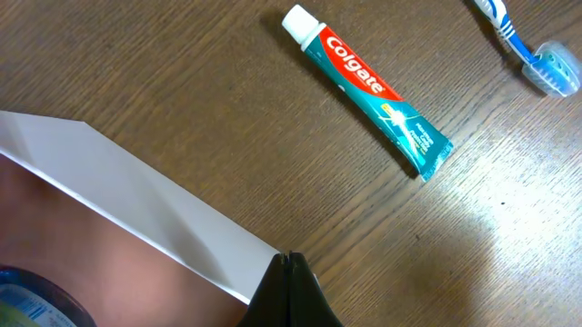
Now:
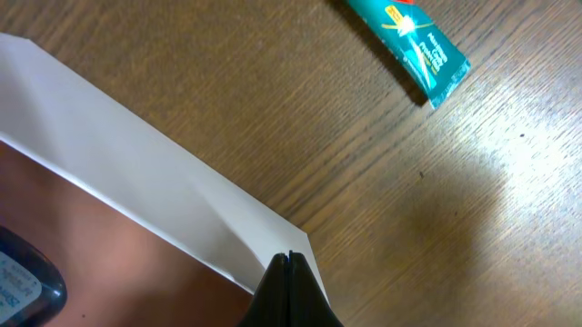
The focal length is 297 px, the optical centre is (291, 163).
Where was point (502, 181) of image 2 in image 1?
[489, 243]
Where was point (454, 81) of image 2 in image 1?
[440, 159]
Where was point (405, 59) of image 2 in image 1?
[398, 143]
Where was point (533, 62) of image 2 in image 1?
[505, 142]
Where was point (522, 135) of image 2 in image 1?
[503, 203]
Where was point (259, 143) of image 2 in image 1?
[277, 209]
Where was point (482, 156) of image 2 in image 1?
[470, 221]
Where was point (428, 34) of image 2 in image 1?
[416, 123]
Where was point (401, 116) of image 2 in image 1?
[397, 187]
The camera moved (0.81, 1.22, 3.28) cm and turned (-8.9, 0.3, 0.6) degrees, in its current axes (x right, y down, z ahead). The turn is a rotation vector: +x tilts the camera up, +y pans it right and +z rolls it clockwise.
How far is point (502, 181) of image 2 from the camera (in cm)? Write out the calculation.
Match in image 1: (489, 243)
Lens distortion: small
Without the rotation = (489, 243) rotated by (8.9, -0.3, -0.6) degrees = (482, 193)
Shift in x = 482 - 502 = -20 px
Pixels from centre = 482 - 291 = 191 px
Depth = (focal length * move right - pixels from centre * move ahead) / shift = (297 * 0.81 - 191 * 3.28) / (-20) = (240.57 - 626.48) / (-20) = -385.91 / (-20) = 19.3 cm
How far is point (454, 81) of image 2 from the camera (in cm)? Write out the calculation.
Match in image 1: (440, 159)
Lens distortion: small
Without the rotation = (440, 159) rotated by (8.9, -0.3, -0.6) degrees = (440, 111)
Shift in y = 111 - 81 = 30 px
Pixels from centre = 111 - 163 = -52 px
Depth = (focal length * move down - pixels from centre * move ahead) / shift = (297 * 1.22 - (-52) * 3.28) / 30 = (362.34 - (-170.56)) / 30 = 532.9 / 30 = 17.8 cm
